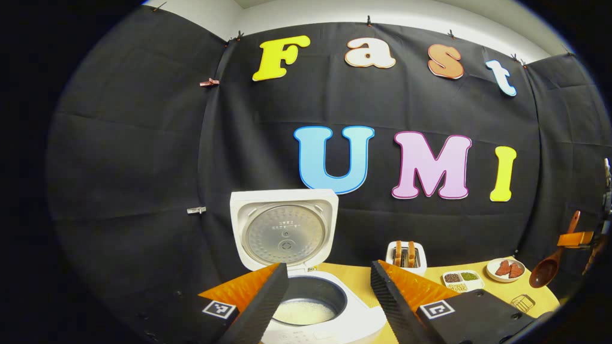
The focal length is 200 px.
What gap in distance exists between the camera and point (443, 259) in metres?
0.62

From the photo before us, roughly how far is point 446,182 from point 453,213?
15.8 centimetres

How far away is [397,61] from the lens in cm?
67.5

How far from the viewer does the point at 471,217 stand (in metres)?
0.58

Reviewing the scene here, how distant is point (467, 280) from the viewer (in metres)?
0.39

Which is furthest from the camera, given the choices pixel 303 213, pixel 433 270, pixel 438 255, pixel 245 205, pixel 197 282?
pixel 197 282

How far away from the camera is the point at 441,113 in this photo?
24.56 inches

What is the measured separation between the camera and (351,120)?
74.3 cm

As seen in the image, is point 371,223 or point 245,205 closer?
point 245,205

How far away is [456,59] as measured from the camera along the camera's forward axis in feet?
1.82

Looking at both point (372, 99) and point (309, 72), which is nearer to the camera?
point (372, 99)

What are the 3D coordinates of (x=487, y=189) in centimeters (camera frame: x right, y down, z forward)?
(79.1, 8.1, 55.7)

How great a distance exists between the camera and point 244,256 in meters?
0.39

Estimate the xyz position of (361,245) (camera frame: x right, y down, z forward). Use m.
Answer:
(0.232, 0.359, 0.741)

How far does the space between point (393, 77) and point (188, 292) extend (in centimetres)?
156.1

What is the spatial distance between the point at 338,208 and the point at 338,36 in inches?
37.97

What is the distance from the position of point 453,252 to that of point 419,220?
0.28m
